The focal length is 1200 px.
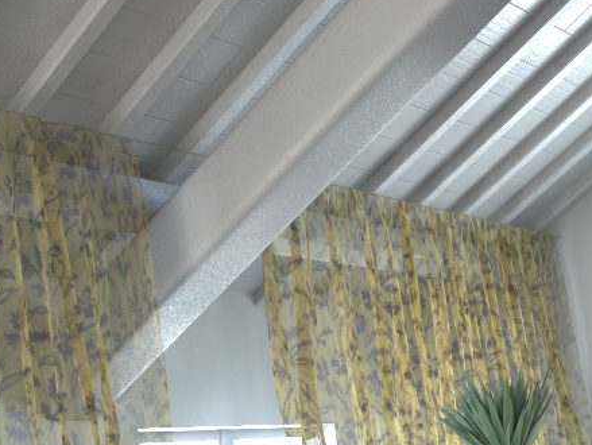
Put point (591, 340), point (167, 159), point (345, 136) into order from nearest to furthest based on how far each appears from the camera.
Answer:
point (345, 136)
point (167, 159)
point (591, 340)

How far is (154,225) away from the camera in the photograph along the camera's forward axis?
460 centimetres

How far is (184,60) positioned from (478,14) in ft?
3.43

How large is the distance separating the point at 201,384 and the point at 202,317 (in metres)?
0.34

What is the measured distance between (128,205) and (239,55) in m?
4.97

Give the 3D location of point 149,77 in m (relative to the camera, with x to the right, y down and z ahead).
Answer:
(-0.53, -0.52, 4.36)

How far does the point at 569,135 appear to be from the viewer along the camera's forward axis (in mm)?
6485

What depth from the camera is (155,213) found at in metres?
4.62

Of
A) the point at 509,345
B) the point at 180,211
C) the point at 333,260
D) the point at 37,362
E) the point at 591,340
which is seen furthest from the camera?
the point at 333,260

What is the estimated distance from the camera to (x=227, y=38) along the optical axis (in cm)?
446

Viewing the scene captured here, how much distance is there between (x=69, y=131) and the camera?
9554mm

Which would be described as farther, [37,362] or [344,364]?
[344,364]

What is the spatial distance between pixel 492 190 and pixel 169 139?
7.41ft

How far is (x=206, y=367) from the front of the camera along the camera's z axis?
5.75 meters

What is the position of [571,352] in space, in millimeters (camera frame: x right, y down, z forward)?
(3247, 1544, 14216)

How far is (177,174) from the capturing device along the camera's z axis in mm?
4878

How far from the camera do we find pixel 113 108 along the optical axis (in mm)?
4457

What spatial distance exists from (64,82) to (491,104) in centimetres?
236

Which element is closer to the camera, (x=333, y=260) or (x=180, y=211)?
(x=180, y=211)

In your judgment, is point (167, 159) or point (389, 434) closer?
point (167, 159)

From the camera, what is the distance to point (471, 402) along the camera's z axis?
3945 millimetres

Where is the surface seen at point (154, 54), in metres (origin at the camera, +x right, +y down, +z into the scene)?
(-0.51, -0.60, 4.34)

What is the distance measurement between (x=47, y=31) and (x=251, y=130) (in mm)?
810
